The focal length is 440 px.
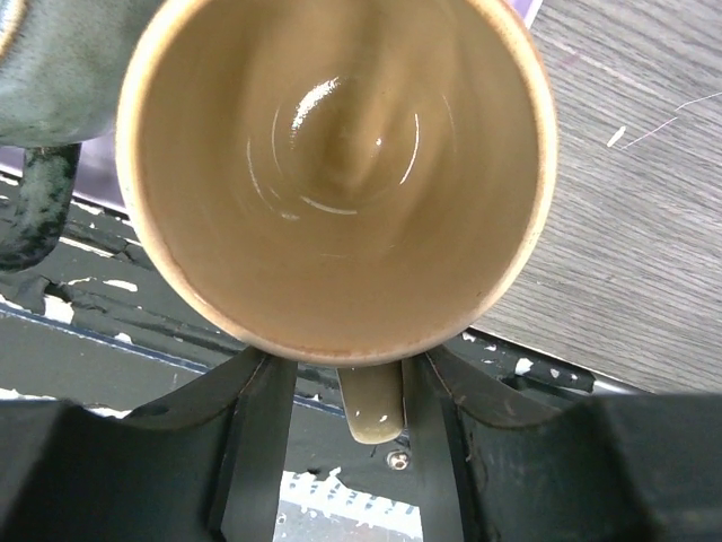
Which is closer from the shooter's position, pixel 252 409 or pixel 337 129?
pixel 252 409

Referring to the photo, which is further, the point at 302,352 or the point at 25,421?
the point at 302,352

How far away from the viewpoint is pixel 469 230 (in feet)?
0.370

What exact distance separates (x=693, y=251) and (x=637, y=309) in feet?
0.108

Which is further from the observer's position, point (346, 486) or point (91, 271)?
point (346, 486)

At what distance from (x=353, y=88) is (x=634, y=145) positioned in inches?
4.49

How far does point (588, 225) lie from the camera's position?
184 mm

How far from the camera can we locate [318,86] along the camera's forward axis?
0.457 feet

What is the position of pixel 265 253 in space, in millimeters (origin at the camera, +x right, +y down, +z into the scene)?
(-25, -6, 124)

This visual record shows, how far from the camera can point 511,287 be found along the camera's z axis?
19.4cm

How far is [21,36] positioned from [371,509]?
0.813 feet

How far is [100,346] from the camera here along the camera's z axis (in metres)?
0.204

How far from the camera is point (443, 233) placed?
123mm

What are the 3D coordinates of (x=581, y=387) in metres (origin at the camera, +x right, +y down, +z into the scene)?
(0.110, 0.054, 0.214)

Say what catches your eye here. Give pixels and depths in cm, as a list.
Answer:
- tan cup (337, 168): 15.2 cm

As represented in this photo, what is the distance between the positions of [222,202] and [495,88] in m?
0.072

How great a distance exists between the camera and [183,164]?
0.330 feet

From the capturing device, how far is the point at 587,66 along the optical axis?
0.526 feet
